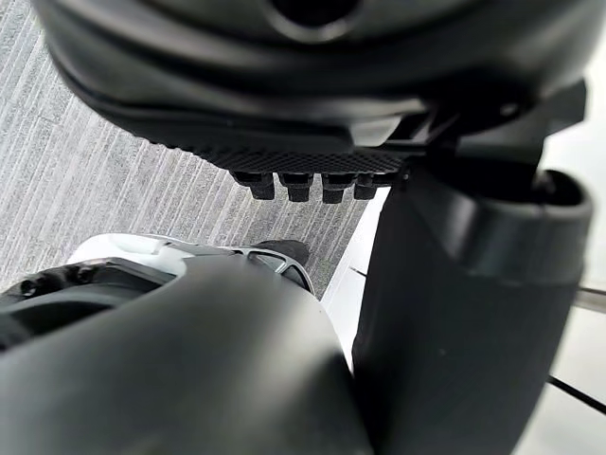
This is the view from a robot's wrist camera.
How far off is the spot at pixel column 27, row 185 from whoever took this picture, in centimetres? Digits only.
51.7
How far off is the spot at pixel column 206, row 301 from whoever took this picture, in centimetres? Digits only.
7.5
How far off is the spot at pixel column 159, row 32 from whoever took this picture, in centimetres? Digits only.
4.0
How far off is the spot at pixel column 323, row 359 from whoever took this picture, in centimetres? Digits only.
7.3
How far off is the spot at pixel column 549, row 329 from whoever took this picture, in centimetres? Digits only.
4.5
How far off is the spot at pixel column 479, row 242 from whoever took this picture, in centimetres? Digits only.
4.2
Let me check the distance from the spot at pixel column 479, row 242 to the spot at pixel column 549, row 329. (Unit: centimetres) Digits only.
1.9
